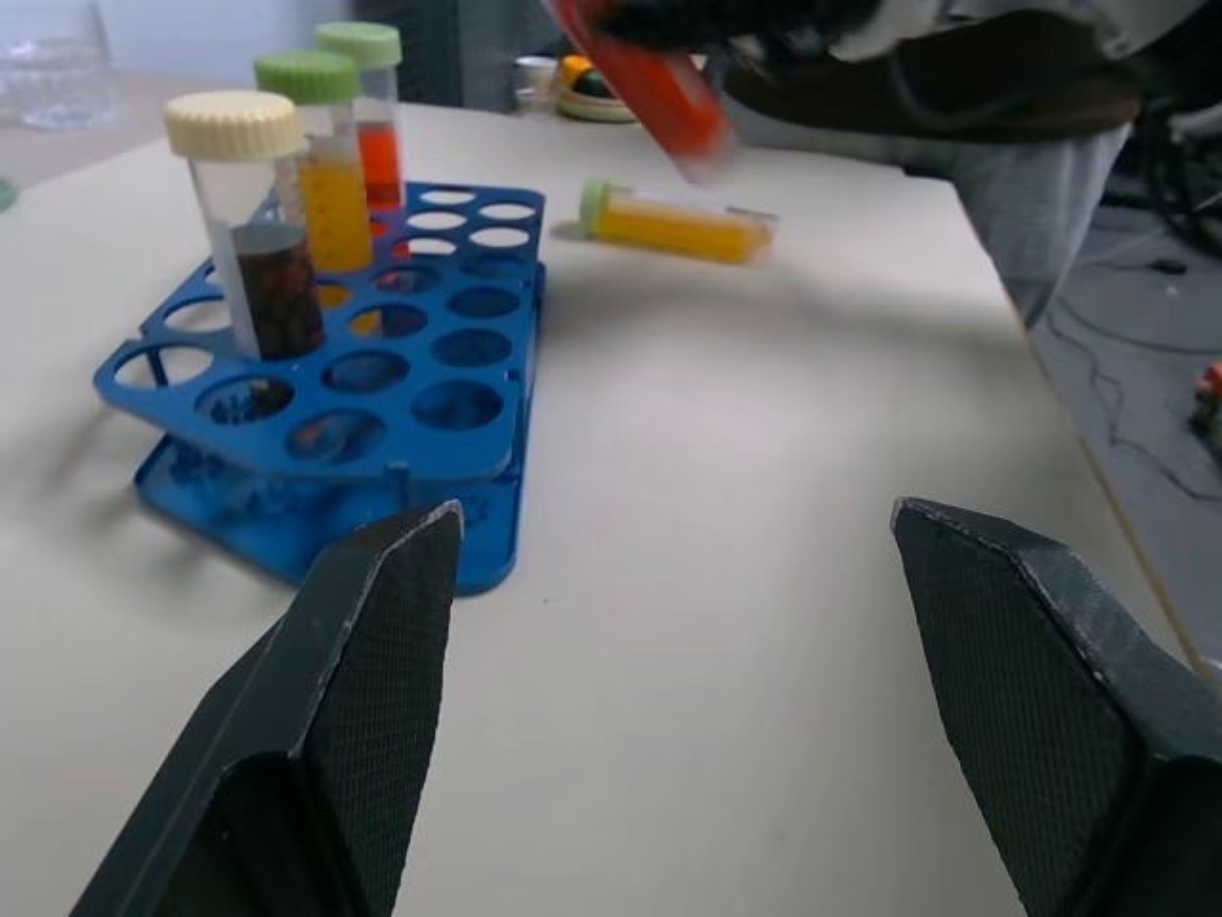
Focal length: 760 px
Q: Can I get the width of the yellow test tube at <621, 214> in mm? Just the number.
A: 31
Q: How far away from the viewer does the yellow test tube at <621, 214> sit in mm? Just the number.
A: 461
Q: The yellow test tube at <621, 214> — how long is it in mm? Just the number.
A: 118
